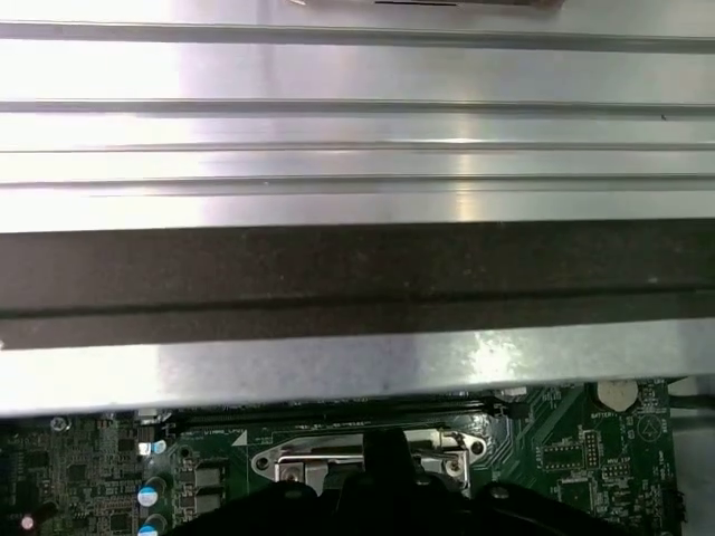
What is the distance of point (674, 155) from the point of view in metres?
0.247

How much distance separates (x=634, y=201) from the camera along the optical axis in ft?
0.801

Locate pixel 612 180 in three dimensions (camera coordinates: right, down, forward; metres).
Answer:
(0.142, -0.052, 0.244)

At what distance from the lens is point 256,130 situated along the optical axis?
0.221 meters

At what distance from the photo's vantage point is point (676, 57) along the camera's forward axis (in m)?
0.248

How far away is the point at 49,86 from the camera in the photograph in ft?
0.694

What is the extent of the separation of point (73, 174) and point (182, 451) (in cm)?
14.1

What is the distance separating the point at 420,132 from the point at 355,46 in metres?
0.056

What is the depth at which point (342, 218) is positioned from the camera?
8.90 inches

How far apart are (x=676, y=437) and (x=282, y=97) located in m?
0.265

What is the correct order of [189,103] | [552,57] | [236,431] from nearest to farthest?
[236,431], [189,103], [552,57]

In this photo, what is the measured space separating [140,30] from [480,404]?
0.241 meters

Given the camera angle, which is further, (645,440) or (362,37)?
(362,37)

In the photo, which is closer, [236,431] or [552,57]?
[236,431]

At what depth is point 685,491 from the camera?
0.220 meters

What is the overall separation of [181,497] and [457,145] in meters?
0.211

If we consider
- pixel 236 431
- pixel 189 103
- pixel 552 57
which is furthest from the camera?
pixel 552 57

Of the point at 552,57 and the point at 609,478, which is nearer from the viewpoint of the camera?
the point at 609,478

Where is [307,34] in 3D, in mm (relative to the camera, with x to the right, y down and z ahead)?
(-26, -123, 225)

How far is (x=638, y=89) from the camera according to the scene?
245 mm

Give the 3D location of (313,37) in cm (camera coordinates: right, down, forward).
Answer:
(-2.3, -12.1, 22.6)

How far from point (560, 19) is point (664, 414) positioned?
8.38 inches

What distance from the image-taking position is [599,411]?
204 millimetres
